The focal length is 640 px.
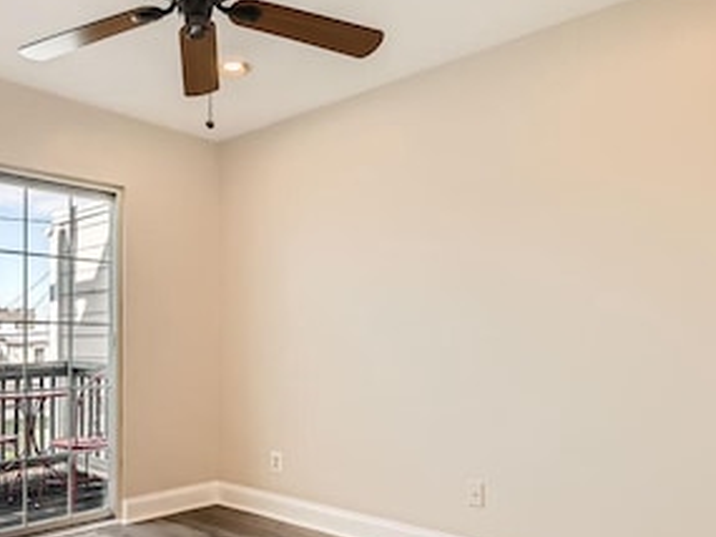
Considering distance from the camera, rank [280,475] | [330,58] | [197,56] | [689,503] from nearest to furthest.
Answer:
[197,56], [689,503], [330,58], [280,475]

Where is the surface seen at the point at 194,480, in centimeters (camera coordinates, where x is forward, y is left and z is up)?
(401, 108, -141)

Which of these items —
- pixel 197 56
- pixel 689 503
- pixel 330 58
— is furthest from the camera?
pixel 330 58

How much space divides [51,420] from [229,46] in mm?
2291

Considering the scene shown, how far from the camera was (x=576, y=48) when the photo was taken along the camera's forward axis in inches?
126

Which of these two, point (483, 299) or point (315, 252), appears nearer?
point (483, 299)

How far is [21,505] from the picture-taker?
126 inches

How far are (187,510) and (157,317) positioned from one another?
1.28 metres

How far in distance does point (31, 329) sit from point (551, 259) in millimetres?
2667

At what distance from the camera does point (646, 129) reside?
119 inches

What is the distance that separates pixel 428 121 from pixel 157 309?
1.87 metres

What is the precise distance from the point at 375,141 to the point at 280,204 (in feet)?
2.39

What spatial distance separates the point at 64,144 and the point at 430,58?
1.98 m

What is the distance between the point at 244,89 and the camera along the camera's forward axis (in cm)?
359

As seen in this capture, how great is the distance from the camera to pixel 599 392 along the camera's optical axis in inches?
118

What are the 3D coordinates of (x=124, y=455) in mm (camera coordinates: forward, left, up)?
(3550, 1397, -1120)

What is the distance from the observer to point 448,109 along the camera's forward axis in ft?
11.5

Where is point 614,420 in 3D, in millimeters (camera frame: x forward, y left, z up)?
(2950, -1003, -649)

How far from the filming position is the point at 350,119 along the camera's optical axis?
3.86m

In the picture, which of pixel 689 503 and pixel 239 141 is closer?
pixel 689 503

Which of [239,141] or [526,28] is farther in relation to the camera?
[239,141]

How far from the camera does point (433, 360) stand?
11.3ft

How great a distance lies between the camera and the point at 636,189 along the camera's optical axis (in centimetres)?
301
